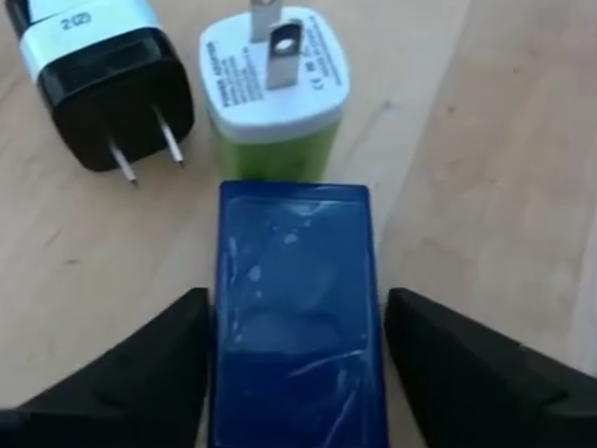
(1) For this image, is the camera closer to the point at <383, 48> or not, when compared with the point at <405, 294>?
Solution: No.
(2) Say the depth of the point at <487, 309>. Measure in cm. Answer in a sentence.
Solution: The camera depth at the point at <487, 309> is 10.1 centimetres.
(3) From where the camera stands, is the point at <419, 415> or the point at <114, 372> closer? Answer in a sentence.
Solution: Between the point at <114, 372> and the point at <419, 415>, the nearer to the camera turns out to be the point at <114, 372>.
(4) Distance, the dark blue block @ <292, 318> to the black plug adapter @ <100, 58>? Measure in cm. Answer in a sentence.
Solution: Taking depth into account, the dark blue block @ <292, 318> and the black plug adapter @ <100, 58> are 6.3 centimetres apart.
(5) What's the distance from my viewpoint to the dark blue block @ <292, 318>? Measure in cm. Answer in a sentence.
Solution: Relative to the camera, the dark blue block @ <292, 318> sits at a depth of 8.8 centimetres.
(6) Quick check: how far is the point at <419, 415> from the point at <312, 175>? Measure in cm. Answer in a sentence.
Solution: The vector from the point at <419, 415> to the point at <312, 175> has a length of 5.3 centimetres.
